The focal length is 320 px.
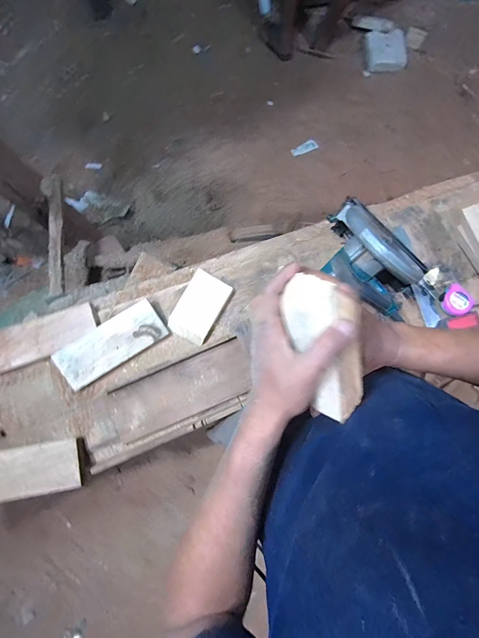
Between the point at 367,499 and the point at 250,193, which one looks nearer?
the point at 367,499

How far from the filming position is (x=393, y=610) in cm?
17.4

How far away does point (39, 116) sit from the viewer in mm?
2014

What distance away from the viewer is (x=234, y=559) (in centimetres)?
31.0

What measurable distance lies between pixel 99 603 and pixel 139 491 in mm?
484

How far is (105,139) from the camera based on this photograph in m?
2.02

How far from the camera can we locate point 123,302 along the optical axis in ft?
2.90

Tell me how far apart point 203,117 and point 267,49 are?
0.57 m

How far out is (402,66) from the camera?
6.059 feet

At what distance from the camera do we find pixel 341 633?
180mm

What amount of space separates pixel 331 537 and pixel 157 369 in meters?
0.58

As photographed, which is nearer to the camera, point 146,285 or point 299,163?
point 146,285

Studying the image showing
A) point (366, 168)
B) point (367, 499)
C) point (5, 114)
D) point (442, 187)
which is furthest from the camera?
point (5, 114)

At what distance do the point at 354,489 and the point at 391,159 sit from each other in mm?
2188

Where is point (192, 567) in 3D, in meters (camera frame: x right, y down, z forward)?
(-0.046, 0.245, 0.315)

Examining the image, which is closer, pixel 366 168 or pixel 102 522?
pixel 102 522

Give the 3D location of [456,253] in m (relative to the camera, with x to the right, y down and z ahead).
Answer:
(0.556, -0.169, 0.819)

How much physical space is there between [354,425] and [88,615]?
1.70 metres

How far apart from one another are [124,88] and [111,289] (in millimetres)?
1507

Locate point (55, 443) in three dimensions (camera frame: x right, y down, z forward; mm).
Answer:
(-433, 293, 751)

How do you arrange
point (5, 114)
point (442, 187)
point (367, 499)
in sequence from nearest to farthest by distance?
point (367, 499) → point (442, 187) → point (5, 114)

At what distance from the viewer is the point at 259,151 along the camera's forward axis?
6.218 feet

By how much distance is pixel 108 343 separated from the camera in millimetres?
818
